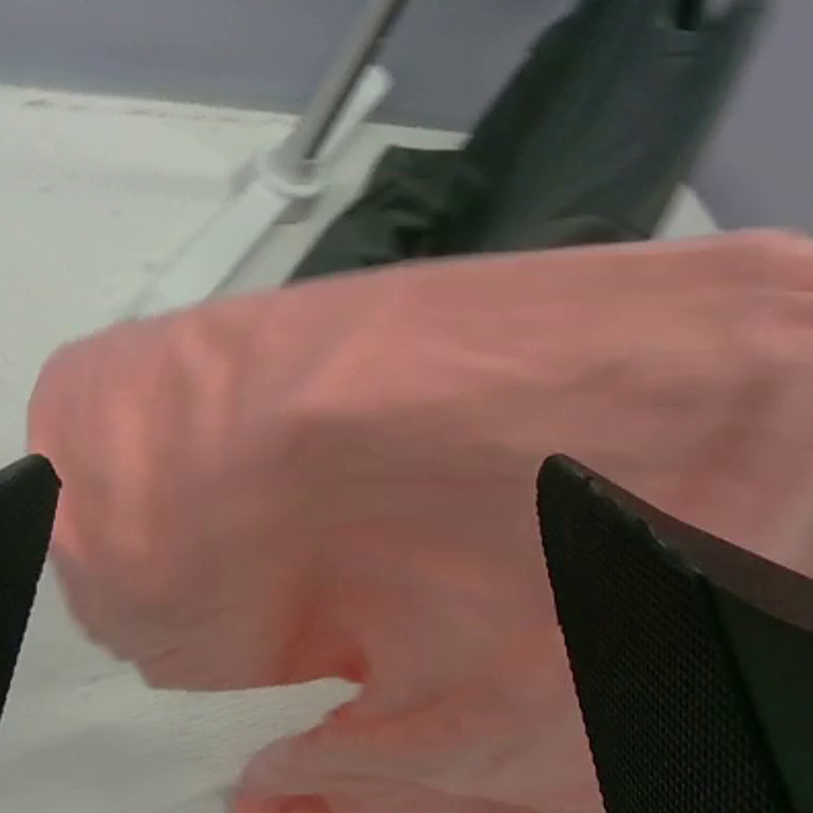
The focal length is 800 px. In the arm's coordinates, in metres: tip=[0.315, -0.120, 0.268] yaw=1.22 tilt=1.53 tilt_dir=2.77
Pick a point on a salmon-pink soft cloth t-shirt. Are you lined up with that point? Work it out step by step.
Salmon-pink soft cloth t-shirt: pixel (384, 409)
Going straight down, the gripper lands at: (73, 800)
Offset right in the image ≈ 0.024 m
Offset up in the image ≈ 0.034 m
Image right, in the arm's axes = (cos(yaw), sin(yaw)) = (cos(1.22), sin(1.22)) = (0.344, 0.939)
Image up, in the arm's axes = (-sin(yaw), cos(yaw)) = (-0.939, 0.344)
Move = offset right × image right + offset up × image up = 0.024 × (0.344, 0.939) + 0.034 × (-0.939, 0.344) = (-0.024, 0.034) m
New position = tip + move = (0.315, -0.120) + (-0.024, 0.034) = (0.291, -0.086) m
Length of the move = √((-0.024)² + 0.034²) = 0.042 m
Lined up (within 0.02 m)? 0.042 ≥ 0.02, so no
